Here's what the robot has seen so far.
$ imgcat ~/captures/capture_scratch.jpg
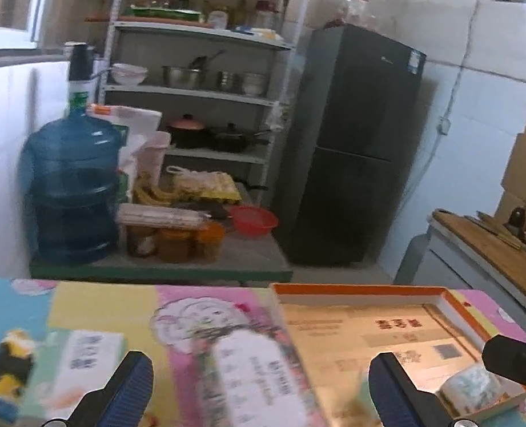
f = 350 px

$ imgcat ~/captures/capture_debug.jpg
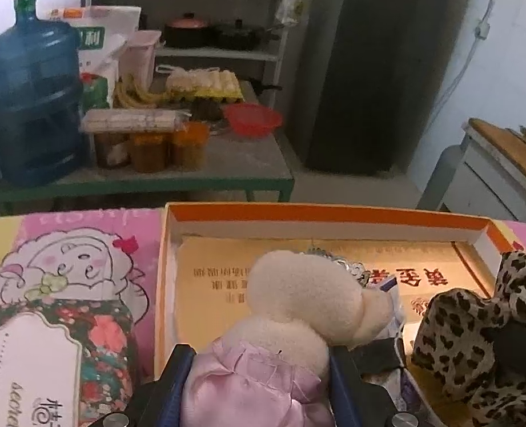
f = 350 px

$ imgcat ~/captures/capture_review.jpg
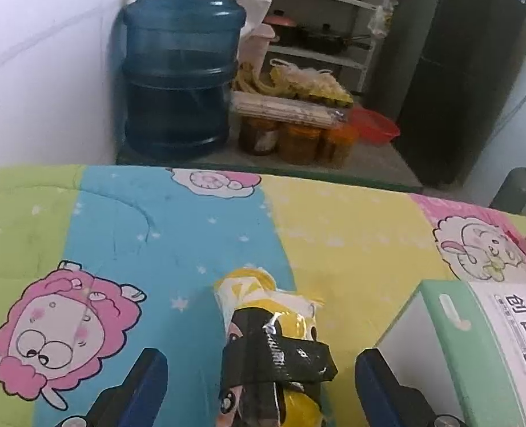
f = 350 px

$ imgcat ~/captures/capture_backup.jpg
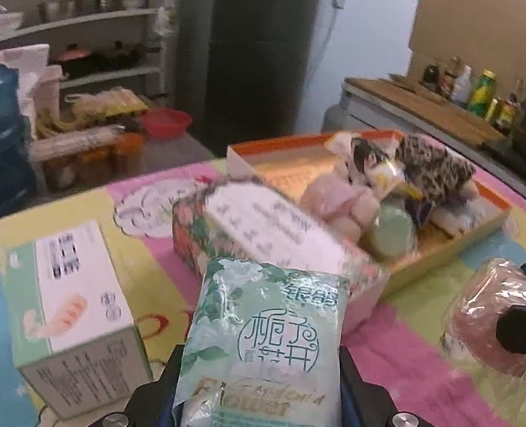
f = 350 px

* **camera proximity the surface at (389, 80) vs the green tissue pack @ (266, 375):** The green tissue pack @ (266, 375).
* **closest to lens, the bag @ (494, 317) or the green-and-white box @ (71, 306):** The bag.
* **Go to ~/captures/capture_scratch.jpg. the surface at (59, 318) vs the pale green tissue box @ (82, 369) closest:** The pale green tissue box @ (82, 369).
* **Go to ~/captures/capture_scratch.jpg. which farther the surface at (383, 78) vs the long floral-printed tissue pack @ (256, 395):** The surface at (383, 78).
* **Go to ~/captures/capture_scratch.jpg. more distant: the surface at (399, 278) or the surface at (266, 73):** The surface at (266, 73).
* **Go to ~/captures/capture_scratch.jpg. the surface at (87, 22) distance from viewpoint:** 5 ft.
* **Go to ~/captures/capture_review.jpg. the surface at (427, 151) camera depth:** 6 ft.
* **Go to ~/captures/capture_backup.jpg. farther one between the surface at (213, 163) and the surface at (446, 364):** The surface at (213, 163).
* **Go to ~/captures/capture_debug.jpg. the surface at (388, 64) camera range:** 5 ft.
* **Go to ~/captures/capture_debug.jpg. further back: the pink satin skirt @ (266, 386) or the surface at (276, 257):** The surface at (276, 257).
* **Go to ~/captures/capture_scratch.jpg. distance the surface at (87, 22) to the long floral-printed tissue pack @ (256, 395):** 7 ft.
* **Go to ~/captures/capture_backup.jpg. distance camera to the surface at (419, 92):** 4 ft.
